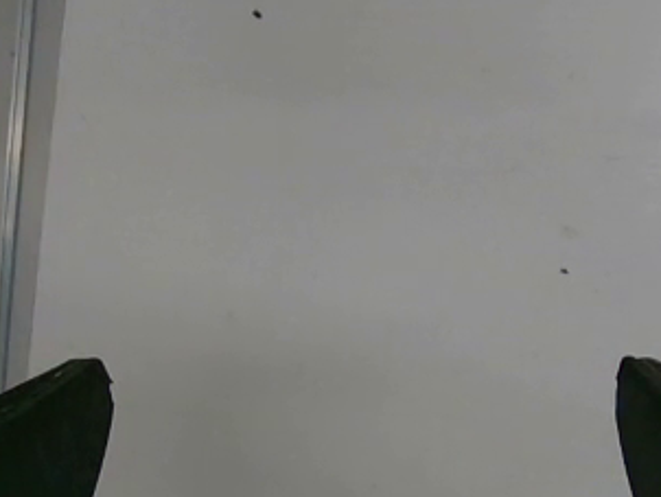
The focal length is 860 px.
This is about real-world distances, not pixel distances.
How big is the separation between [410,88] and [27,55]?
20.2 cm

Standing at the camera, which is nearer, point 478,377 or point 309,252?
point 478,377

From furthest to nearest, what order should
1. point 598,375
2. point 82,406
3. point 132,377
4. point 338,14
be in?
point 132,377 > point 338,14 > point 598,375 > point 82,406

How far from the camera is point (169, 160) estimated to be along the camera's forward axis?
0.405 m

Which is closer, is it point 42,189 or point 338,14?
point 338,14

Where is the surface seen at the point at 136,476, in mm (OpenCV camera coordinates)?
(-91, 108, 406)

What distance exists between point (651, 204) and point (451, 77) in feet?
0.325

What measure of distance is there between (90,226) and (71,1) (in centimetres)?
10.9

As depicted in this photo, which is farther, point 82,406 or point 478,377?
point 478,377

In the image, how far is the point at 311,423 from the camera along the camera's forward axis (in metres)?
0.381

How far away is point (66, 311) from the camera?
419 millimetres

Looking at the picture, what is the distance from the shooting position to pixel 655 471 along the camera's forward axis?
0.125 metres

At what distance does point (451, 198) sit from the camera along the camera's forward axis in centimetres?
36.5

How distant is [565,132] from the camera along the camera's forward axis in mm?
352

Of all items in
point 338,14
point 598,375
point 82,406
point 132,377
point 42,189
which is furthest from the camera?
point 42,189

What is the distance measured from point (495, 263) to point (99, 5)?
225 mm

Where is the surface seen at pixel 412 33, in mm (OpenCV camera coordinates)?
(36, -92, 372)

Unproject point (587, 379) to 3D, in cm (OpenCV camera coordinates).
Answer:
(10.6, 5.4, 34.6)

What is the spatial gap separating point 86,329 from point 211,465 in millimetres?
89

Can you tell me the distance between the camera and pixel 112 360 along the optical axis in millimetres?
411

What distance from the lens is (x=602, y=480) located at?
0.343 meters

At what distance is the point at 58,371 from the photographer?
14.0 cm
